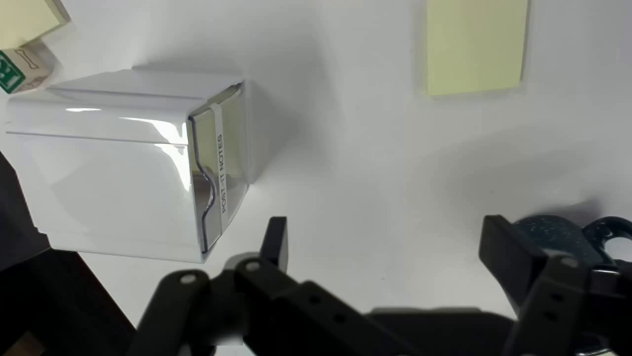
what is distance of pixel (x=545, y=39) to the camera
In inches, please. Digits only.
11.6

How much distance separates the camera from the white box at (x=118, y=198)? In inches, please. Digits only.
9.4

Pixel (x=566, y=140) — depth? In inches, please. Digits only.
12.8

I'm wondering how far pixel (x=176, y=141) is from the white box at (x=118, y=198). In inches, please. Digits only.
2.4

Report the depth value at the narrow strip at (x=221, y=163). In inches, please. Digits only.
10.3

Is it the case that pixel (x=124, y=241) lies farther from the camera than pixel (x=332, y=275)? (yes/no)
No.

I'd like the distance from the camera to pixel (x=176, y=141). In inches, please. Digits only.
8.5

